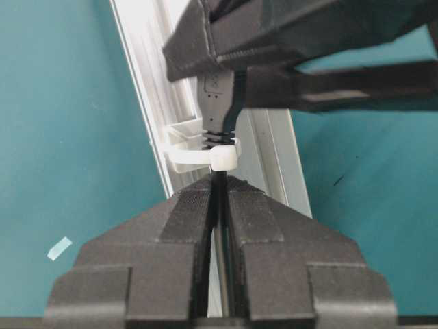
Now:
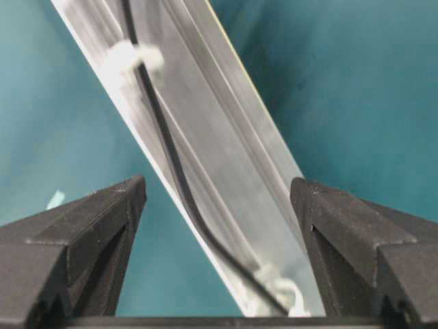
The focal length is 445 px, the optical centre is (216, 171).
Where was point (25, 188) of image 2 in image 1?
[31, 226]
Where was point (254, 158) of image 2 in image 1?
hidden
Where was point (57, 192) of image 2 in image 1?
[65, 238]
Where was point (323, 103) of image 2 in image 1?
[352, 206]
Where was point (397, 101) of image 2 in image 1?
[419, 219]
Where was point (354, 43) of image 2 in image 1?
[396, 155]
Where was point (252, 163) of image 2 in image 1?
hidden
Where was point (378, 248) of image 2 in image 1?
on the gripper
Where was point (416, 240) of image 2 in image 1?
on the gripper
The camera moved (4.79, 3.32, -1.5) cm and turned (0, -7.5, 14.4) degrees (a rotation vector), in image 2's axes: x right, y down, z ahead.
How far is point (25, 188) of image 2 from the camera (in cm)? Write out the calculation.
Match in image 1: (31, 226)
Lens distortion: small
Without the rotation = (31, 226) rotated by (0, 7.5, -14.4) degrees = (114, 259)
Shift in x = 114 - 25 = 89 px
Pixels from centre = 114 - 216 = -102 px
Depth = (focal length * move right - pixels from centre * move ahead) / shift = (445 * 4.79 - (-102) * (-1.5)) / 89 = (2131.55 - 153) / 89 = 1978.55 / 89 = 22.2 cm
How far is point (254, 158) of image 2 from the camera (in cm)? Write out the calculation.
Match in image 1: hidden, so can't triangulate
Depth by eye: about 21.7 cm
